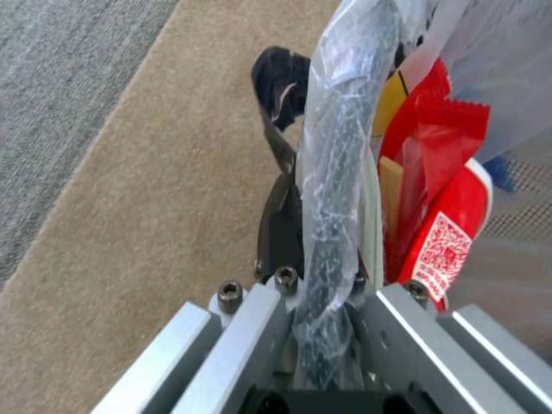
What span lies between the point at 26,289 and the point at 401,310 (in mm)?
402

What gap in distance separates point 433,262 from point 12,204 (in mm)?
460

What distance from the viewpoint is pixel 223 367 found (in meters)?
0.07

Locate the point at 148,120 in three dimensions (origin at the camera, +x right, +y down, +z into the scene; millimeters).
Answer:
(-179, -95, 398)

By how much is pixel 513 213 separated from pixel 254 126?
30.9 cm

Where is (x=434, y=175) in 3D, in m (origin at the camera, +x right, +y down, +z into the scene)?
(0.084, -0.013, 0.146)

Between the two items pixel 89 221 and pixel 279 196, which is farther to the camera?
pixel 89 221

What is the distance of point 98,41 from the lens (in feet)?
1.42

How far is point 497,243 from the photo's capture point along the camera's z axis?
20.9 centimetres

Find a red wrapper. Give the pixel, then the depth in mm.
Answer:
(428, 132), 140 mm

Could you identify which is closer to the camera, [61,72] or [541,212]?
[541,212]

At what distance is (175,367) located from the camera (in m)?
0.07

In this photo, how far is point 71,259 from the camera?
334 mm

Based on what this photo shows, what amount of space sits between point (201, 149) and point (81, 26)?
10.11 inches

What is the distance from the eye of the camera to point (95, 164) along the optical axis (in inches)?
14.59

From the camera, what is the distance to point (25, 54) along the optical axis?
41.4 cm

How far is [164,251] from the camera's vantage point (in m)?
0.35

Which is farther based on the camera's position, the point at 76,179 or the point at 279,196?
the point at 76,179
